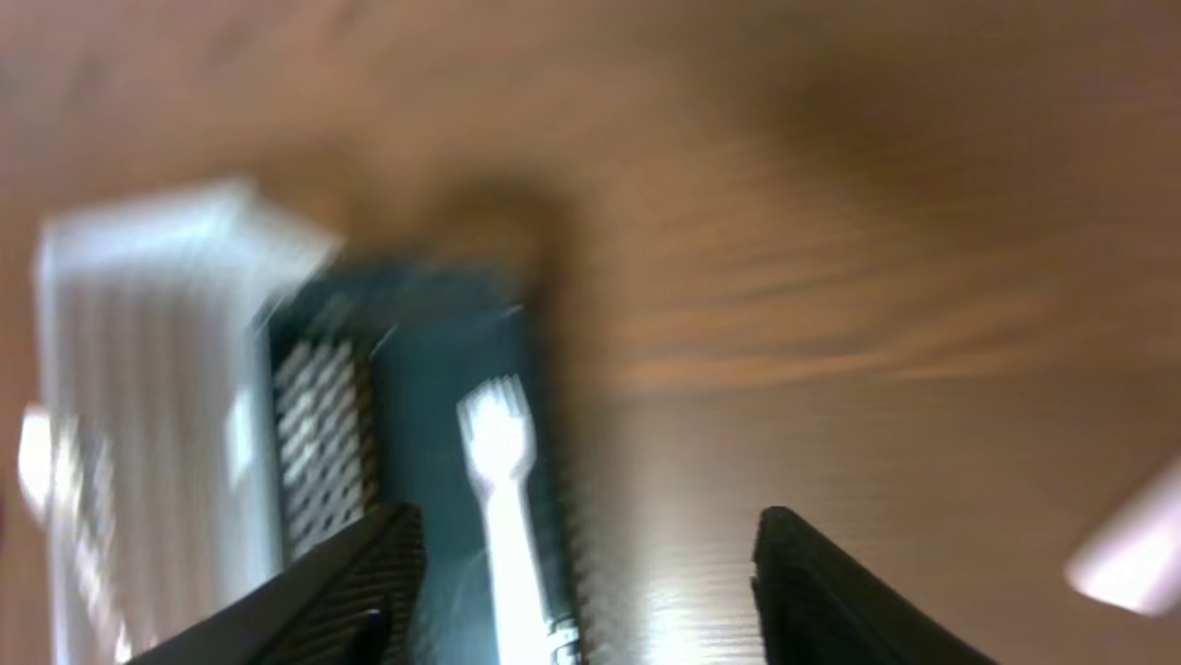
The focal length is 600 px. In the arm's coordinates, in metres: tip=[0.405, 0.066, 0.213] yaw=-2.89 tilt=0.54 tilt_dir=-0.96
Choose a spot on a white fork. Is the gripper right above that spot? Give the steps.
White fork: at (493, 409)
Spot straight below the gripper: (675, 429)
Gap right in the image ≈ -0.097 m
Gap up in the image ≈ 0.009 m
Image right, in the arm's axes = (cos(yaw), sin(yaw)) = (cos(-2.89), sin(-2.89)) = (-0.969, -0.249)
Image up, in the arm's axes = (-sin(yaw), cos(yaw)) = (0.249, -0.969)
Move = gap right · image right + gap up · image up = -0.097 · (-0.969, -0.249) + 0.009 · (0.249, -0.969) = (0.096, 0.015) m
Target = tip + move = (0.405, 0.066) + (0.096, 0.015) = (0.501, 0.081) m
Length of the move = √(0.096² + 0.015²) = 0.097 m
Lined up (within 0.02 m)? 0.097 ≥ 0.02, so no
